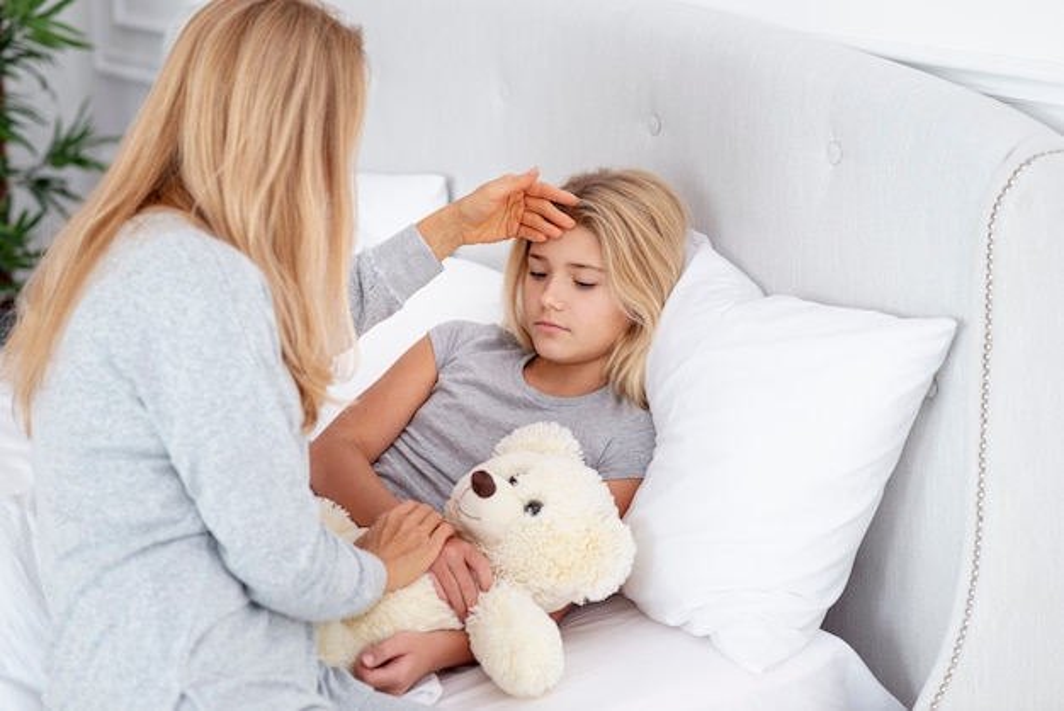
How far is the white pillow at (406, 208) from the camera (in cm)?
239.1
